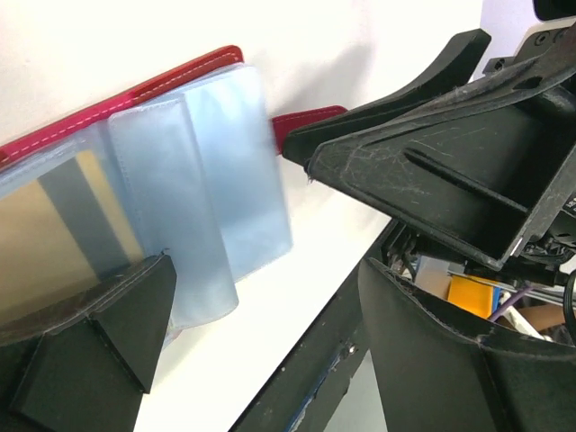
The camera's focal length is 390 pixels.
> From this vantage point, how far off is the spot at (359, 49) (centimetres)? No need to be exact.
Close to 27 centimetres.
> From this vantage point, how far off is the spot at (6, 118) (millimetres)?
It's roughly 106 millimetres from the lens.
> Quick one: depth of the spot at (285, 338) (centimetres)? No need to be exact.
Roughly 27 centimetres.
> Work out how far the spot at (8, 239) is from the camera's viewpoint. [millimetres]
Its depth is about 106 millimetres.
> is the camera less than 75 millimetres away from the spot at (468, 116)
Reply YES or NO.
NO.
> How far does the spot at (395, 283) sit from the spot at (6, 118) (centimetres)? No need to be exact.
Around 12 centimetres.
